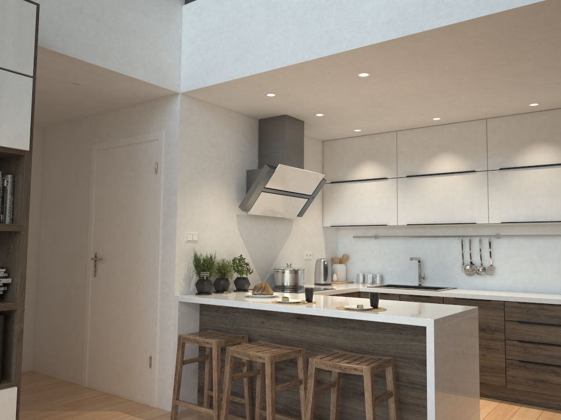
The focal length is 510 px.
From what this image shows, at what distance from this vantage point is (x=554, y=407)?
153 inches

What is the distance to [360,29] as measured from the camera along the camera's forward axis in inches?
118

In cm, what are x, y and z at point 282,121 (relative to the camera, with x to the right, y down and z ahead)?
(2, -79, 453)

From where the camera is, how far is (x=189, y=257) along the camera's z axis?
12.9ft

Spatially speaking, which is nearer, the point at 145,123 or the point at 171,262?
the point at 171,262

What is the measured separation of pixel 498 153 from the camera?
448cm

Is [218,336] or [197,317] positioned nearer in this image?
[218,336]

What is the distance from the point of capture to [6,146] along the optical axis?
2.53 m

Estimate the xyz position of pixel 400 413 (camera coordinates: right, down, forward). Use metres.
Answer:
(0.69, 1.17, 2.93)

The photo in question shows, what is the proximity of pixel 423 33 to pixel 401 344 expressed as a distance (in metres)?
1.77

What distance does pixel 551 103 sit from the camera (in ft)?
13.4

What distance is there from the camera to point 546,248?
4.49 meters

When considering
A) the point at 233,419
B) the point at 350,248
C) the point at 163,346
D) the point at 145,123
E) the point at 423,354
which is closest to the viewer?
the point at 423,354

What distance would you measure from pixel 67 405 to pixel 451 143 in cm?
394

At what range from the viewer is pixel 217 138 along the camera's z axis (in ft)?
13.9

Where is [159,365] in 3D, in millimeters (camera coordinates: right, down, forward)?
(-917, 1184, 3852)

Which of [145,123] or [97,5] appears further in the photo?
[145,123]

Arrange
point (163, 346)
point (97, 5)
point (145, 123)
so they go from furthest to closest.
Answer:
point (145, 123)
point (163, 346)
point (97, 5)

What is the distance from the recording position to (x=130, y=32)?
141 inches

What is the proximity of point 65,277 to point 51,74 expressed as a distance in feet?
6.53

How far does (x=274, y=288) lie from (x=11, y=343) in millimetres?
2336

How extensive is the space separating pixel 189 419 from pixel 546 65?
3370mm

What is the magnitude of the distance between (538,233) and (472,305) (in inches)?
37.4
